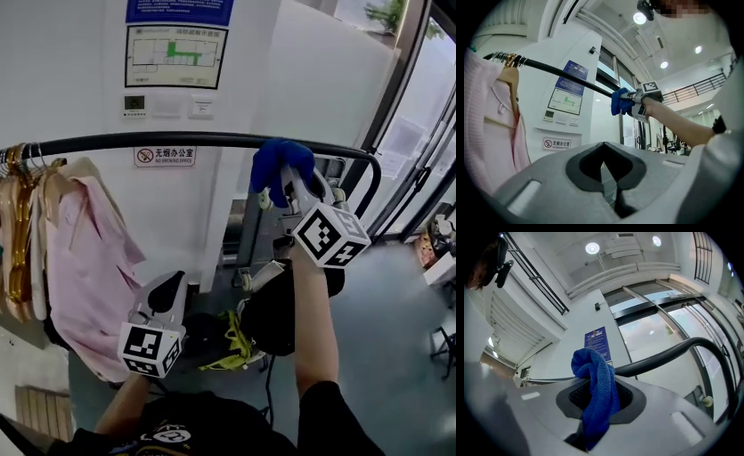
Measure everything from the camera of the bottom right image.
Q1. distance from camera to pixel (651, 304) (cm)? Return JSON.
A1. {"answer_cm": 104.1}

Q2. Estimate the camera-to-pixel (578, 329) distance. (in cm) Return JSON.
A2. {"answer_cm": 102.4}

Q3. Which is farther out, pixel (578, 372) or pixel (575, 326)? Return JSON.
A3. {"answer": "pixel (575, 326)"}

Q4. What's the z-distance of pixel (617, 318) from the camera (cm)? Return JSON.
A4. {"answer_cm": 118.1}

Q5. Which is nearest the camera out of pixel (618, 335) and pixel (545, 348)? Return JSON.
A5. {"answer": "pixel (618, 335)"}

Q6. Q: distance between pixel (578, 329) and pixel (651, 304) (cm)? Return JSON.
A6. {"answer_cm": 147.3}

